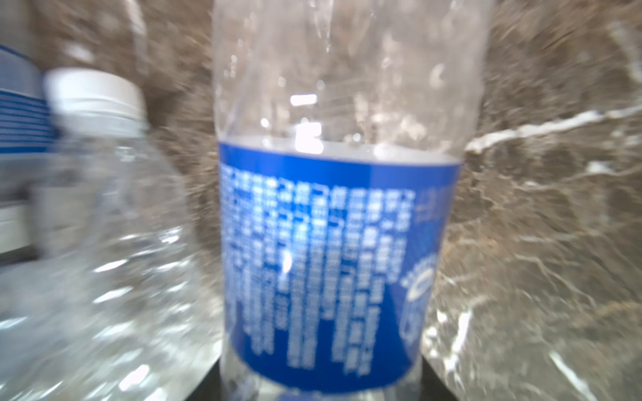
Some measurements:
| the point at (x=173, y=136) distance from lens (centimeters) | 13 |
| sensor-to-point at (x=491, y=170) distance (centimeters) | 12 |
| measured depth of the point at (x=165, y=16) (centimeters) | 12 |
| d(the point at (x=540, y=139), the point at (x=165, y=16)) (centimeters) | 21 |
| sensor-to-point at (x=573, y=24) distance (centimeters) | 11 |
